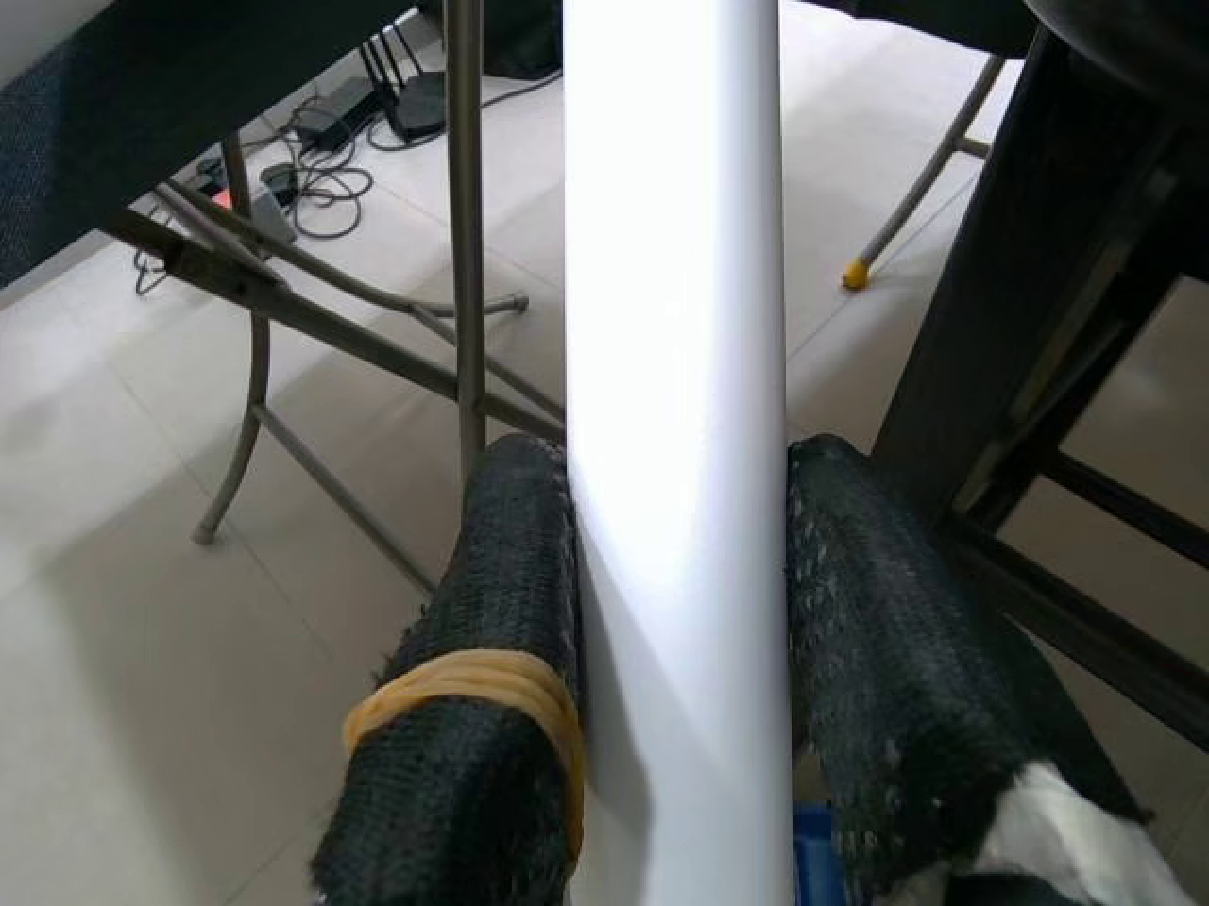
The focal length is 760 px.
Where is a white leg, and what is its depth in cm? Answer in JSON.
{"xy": [673, 104], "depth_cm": 9.2}
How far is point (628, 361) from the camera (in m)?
0.085
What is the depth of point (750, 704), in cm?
7.8
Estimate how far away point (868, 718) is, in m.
0.060
